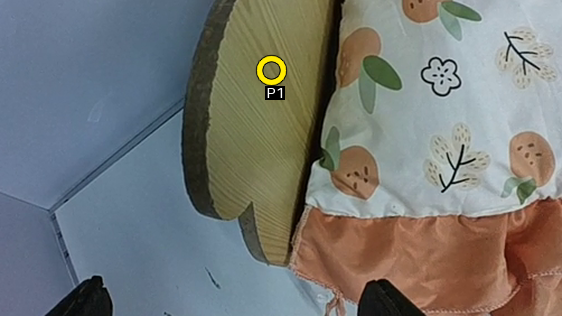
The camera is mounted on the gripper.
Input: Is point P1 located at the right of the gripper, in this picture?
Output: Yes.
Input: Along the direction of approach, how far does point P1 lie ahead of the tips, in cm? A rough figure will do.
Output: 9 centimeters.
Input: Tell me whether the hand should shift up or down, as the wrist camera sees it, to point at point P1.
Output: Up.
